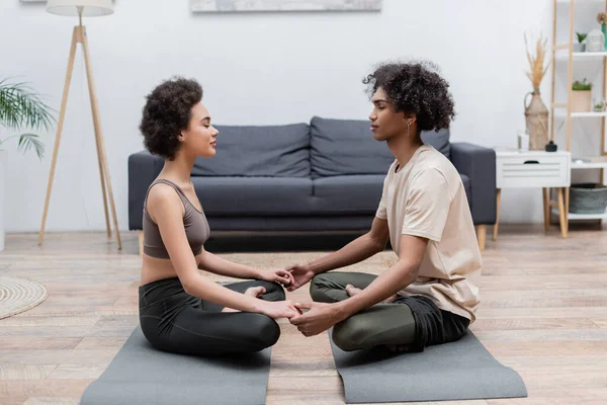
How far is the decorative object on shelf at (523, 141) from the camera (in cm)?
475.0
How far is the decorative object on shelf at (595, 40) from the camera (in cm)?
477.7
